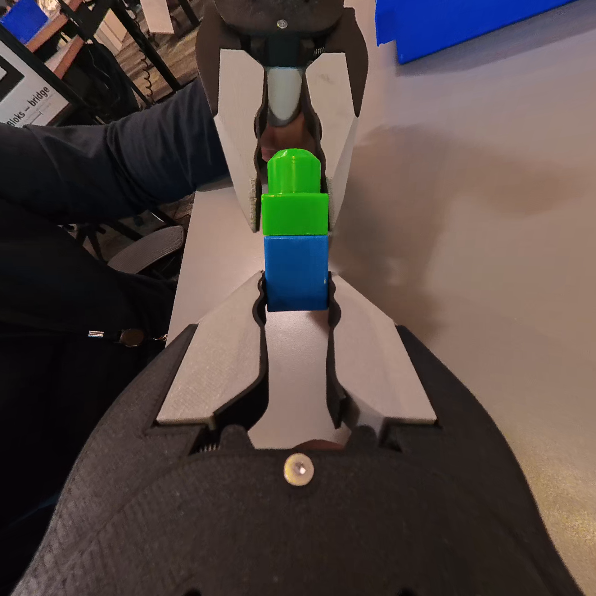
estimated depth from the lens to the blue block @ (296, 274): 5 in.
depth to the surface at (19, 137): 11 in.
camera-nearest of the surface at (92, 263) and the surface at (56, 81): The surface at (92, 263).
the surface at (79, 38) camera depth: 51 in.
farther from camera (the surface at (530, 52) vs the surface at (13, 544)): The surface at (13, 544).
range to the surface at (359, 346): 3 in.
